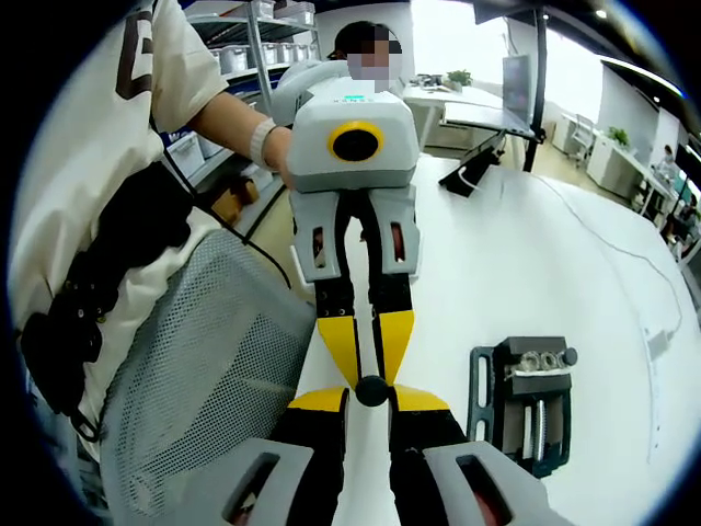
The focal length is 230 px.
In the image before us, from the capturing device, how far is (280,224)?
5.512 ft

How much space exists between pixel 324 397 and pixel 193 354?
0.550 feet

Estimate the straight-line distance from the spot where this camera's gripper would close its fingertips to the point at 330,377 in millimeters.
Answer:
123

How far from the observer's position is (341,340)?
0.414ft

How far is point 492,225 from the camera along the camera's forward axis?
356mm

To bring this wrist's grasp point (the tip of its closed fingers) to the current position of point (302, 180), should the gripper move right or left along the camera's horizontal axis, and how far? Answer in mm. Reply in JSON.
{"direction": "left", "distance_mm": 39}

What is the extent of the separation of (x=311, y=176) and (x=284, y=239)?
5.063 feet

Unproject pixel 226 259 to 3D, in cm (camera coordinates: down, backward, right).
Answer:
(-1.8, -20.0, -13.4)

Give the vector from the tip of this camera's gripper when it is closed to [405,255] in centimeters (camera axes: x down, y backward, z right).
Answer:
(-7.5, -1.1, 2.1)

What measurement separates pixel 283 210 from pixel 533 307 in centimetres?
188.1

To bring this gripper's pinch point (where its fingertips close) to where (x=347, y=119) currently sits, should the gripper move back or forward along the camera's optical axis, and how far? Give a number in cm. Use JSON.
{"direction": "back", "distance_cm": 3.8}

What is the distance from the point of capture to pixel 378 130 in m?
0.095

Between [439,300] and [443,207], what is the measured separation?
20.3cm

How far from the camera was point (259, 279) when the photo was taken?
0.755 ft

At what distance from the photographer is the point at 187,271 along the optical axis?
0.553 ft

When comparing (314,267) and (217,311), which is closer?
(314,267)

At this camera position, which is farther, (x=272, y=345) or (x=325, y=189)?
(x=272, y=345)

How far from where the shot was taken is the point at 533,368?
0.163 metres

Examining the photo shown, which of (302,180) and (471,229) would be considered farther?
(471,229)

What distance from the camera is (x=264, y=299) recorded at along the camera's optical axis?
24.1cm

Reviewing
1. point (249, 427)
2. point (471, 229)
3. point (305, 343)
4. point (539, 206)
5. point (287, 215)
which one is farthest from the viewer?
point (287, 215)

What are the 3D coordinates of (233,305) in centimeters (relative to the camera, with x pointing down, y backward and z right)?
(2.8, -21.4, -13.4)

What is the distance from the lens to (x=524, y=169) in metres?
0.653

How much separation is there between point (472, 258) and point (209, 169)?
1.393 metres

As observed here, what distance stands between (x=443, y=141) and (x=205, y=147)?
283.1 cm

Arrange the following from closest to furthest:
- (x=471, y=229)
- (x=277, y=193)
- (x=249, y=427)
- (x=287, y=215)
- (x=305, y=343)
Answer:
(x=249, y=427), (x=305, y=343), (x=471, y=229), (x=287, y=215), (x=277, y=193)

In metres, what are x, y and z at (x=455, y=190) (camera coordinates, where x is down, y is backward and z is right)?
(-0.178, -0.422, 0.186)
